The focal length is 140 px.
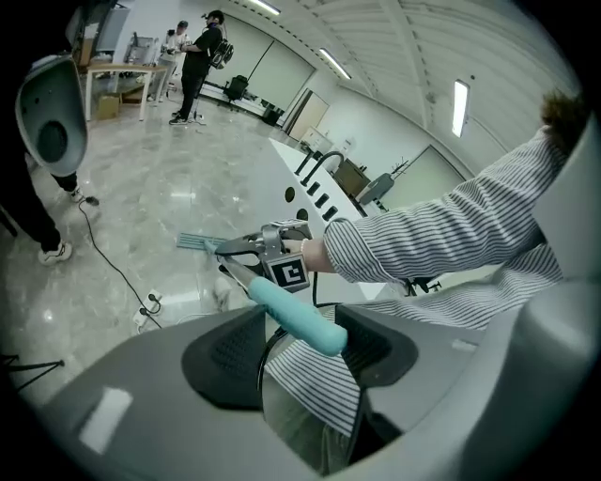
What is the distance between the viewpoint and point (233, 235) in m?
1.012

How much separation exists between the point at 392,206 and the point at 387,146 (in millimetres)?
1613

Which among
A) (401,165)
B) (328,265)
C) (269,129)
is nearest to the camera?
(328,265)

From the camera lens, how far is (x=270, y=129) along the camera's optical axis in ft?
11.742

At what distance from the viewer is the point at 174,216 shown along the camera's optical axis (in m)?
0.783

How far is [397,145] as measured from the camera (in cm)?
278.6

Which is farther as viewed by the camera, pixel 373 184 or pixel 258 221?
pixel 373 184

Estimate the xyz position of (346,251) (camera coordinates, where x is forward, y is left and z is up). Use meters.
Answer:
(0.202, -0.066, -0.018)

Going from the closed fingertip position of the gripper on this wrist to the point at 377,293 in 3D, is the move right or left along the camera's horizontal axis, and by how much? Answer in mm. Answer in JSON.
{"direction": "right", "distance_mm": 388}

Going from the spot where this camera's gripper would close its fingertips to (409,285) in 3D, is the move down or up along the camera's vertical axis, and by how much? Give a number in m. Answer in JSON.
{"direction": "down", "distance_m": 0.980}

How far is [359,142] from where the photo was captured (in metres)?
3.396

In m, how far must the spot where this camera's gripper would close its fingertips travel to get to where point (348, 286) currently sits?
0.600

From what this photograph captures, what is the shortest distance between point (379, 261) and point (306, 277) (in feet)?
0.360

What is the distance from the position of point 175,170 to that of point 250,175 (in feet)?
2.384

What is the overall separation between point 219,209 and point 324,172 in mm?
1056

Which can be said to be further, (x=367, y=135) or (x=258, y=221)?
(x=367, y=135)

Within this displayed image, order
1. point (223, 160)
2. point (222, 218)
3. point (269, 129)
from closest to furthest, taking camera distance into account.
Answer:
point (222, 218), point (223, 160), point (269, 129)

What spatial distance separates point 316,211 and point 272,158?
0.661 m

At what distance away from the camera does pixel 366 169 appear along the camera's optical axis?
3374 mm

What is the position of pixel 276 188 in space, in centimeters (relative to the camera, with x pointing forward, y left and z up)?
(102.7, 18.4, 38.2)

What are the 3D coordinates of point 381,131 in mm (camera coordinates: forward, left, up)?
(2974, -2176, 2883)

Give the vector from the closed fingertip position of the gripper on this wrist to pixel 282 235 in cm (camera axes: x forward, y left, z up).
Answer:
(16.4, 4.4, 6.0)

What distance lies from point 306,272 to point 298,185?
771 millimetres

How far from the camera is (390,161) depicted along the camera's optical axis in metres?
2.965

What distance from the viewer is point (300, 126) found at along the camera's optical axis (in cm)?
408.1

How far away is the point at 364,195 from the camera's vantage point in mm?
3212

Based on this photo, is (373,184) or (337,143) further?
(337,143)
